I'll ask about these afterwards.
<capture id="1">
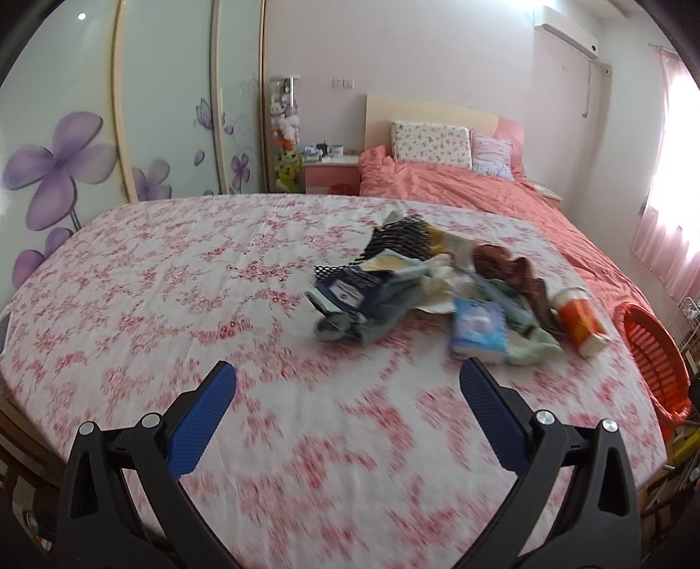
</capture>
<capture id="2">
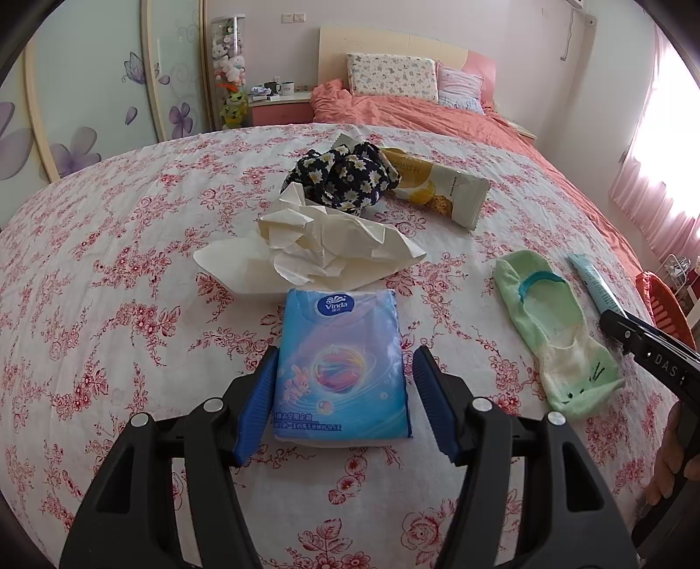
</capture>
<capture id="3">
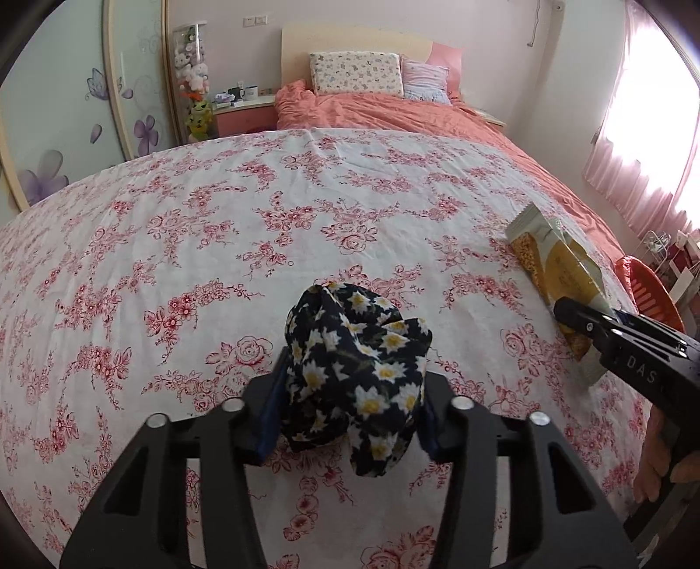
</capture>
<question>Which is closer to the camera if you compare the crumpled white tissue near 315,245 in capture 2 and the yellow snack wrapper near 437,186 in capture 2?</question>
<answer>The crumpled white tissue</answer>
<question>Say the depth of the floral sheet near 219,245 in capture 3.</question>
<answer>About 174 mm</answer>
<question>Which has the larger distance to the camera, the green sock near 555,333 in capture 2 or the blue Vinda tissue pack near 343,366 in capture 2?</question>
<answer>The green sock</answer>
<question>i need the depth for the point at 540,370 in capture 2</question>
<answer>About 125 mm</answer>
